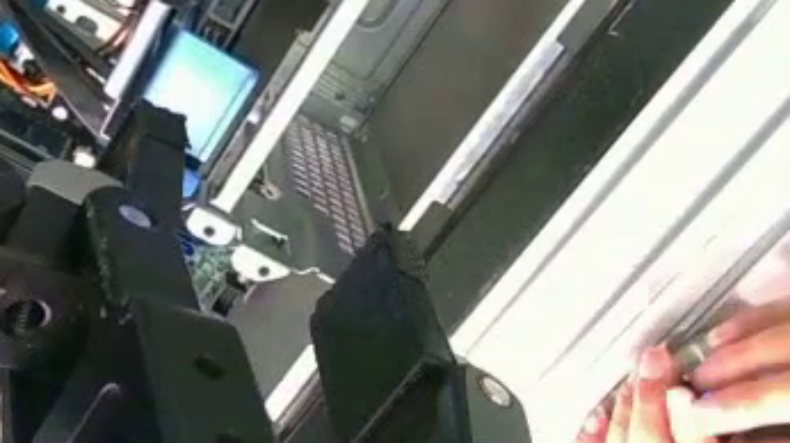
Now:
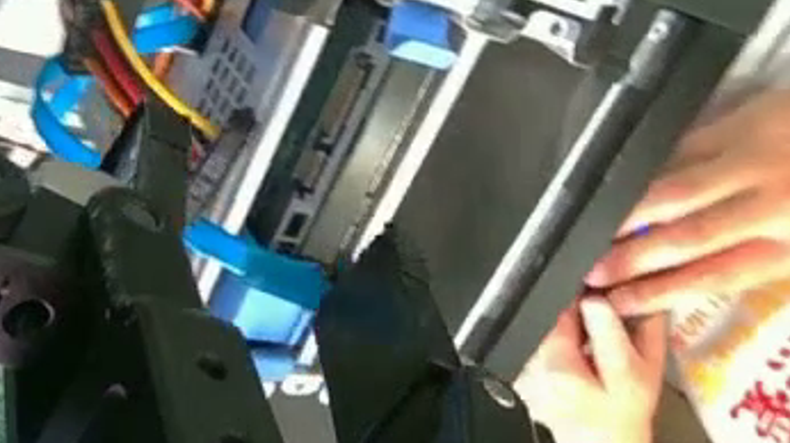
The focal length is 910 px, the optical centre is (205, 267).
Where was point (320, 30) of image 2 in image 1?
out of view
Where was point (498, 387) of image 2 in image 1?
on the gripper
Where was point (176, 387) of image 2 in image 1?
on the gripper
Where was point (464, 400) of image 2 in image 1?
on the gripper
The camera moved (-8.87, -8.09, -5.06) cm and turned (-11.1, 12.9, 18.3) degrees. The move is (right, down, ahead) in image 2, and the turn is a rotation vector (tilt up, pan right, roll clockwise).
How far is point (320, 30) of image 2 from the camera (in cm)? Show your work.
In image 1: out of view, so can't triangulate
Estimated depth ~ 21.5 cm
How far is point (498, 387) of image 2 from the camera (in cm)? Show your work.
In image 1: it moves with the camera, so can't triangulate
Estimated depth ~ 12.5 cm
